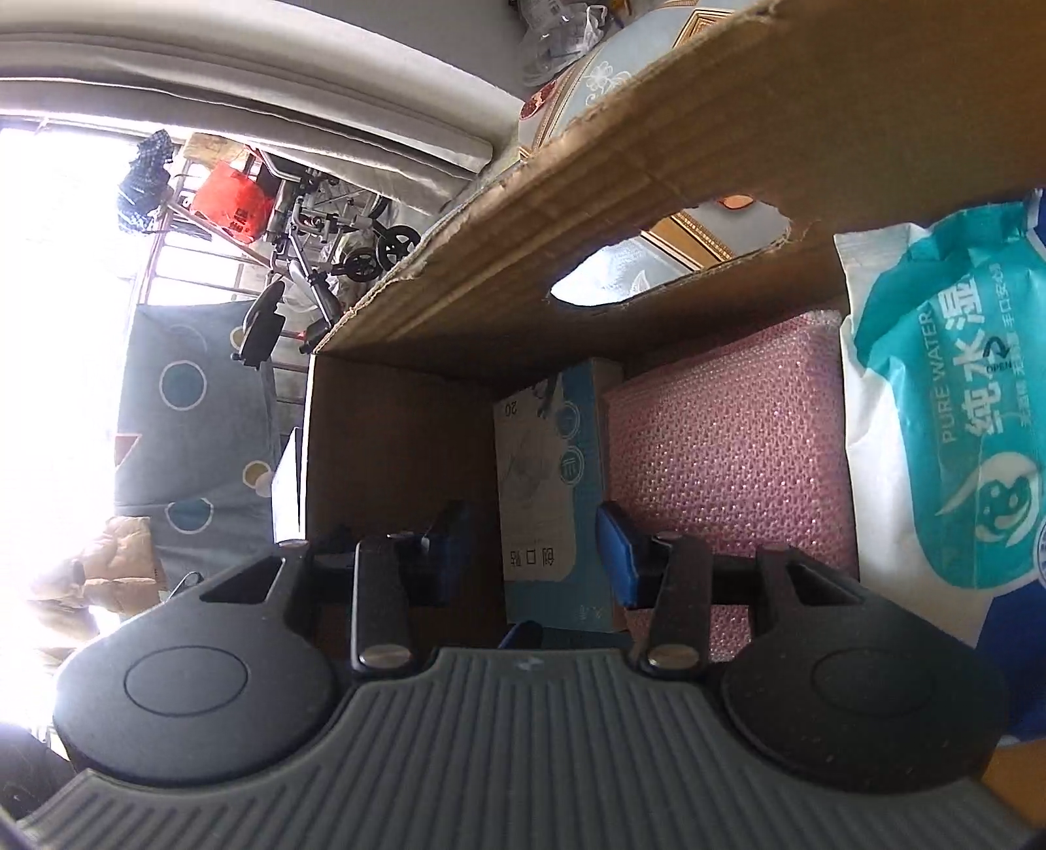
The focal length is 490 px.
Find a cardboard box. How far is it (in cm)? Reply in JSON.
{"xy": [550, 429], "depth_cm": 21.3}
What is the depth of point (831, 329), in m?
0.13
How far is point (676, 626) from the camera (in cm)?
6.4
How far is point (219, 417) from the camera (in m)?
1.84
